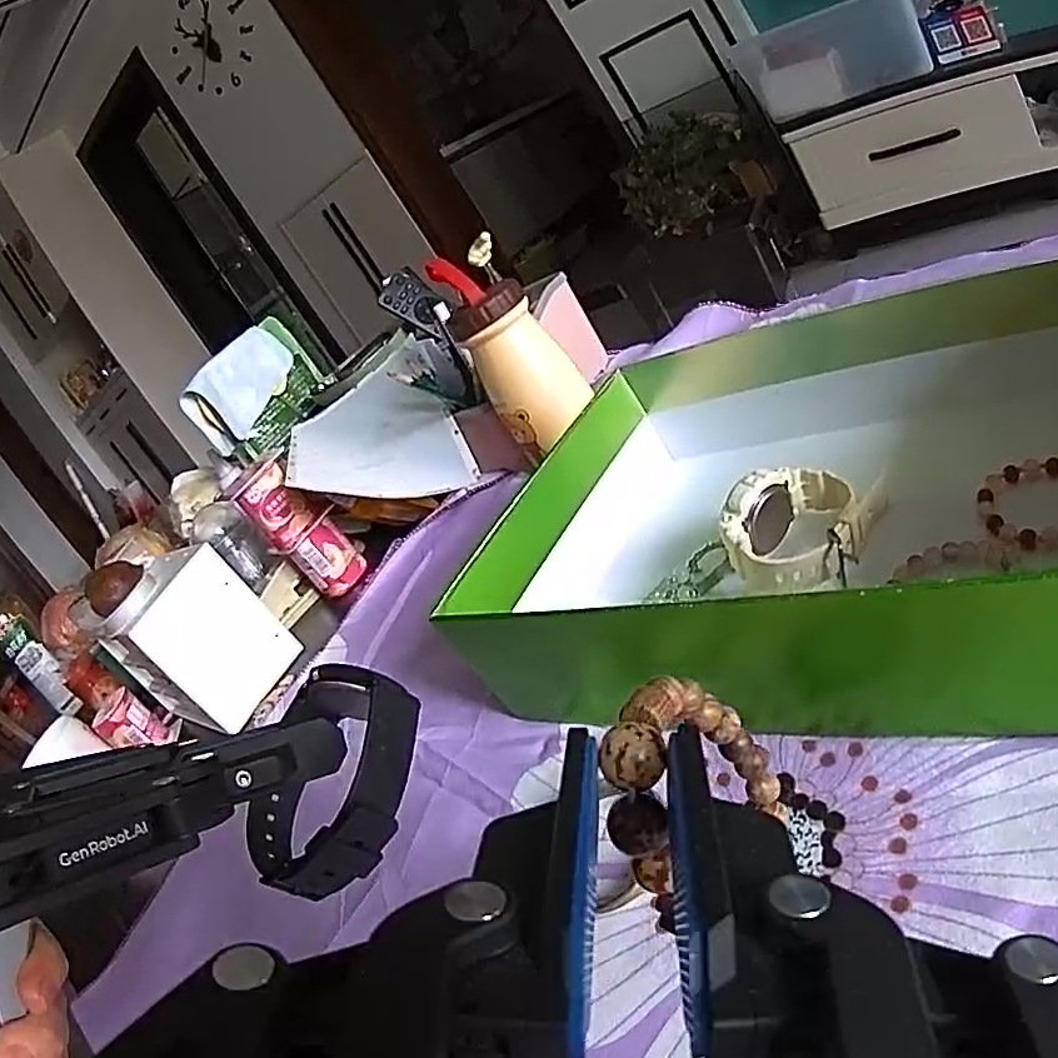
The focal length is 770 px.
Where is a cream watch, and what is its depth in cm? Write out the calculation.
Pixel: (790, 528)
Endpoints: (719, 530), (871, 530)
Size in pixels = 871 − 719 = 152 px
True size ≈ 6.7 cm
Depth = focal length × true size ÷ size in pixels = 770 × 6.7 ÷ 152 = 33.9 cm
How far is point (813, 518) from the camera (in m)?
0.361
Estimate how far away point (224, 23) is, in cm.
216.4
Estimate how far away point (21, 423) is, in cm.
370.6
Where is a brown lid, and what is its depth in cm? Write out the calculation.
Pixel: (507, 297)
Endpoints: (450, 331), (523, 289)
Size in pixels = √((523 − 450)² + (331 − 289)²) = 84 px
True size ≈ 6.0 cm
Depth = focal length × true size ÷ size in pixels = 770 × 6.0 ÷ 84 = 55.0 cm
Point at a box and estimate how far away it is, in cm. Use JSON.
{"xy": [972, 375], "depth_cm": 35.7}
